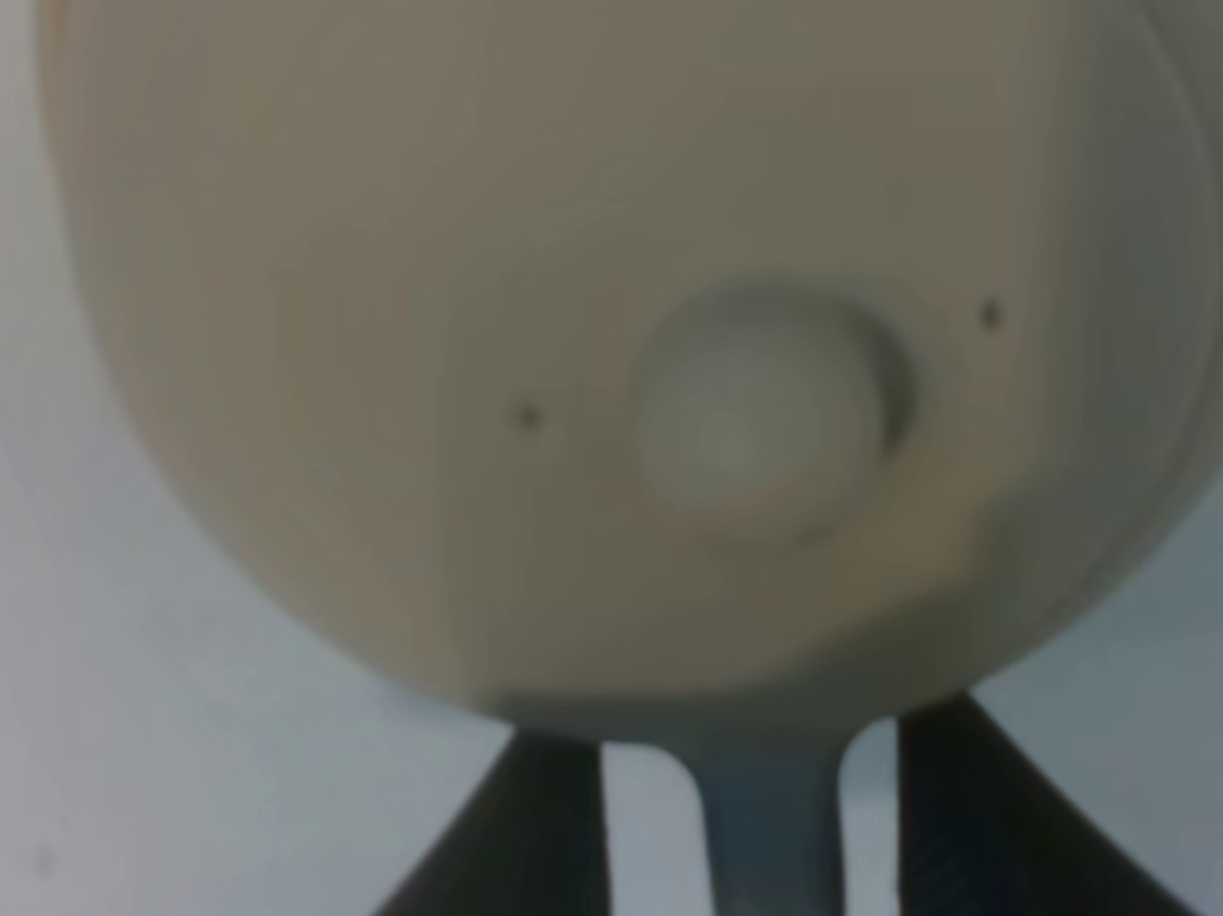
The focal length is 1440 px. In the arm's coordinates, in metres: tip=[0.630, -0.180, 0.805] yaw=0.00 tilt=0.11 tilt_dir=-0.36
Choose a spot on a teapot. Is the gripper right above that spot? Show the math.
Teapot: at (639, 188)
Spot straight below the gripper: (650, 456)
Error right in the picture ≈ -0.008 m
Error up in the picture ≈ 0.053 m
Picture right, in the arm's axes = (cos(yaw), sin(yaw)) = (cos(0.00), sin(0.00)) = (1.000, 0.000)
Picture up, in the arm's axes = (-sin(yaw), cos(yaw)) = (0.000, 1.000)
Move = error right × picture right + error up × picture up = -0.008 × (1.000, 0.000) + 0.053 × (0.000, 1.000) = (-0.008, 0.053) m
Target = tip + move = (0.630, -0.180) + (-0.008, 0.053) = (0.622, -0.127) m
Length of the move = √((-0.008)² + 0.053²) = 0.054 m
Lined up (within 0.02 m)? 0.054 ≥ 0.02, so no
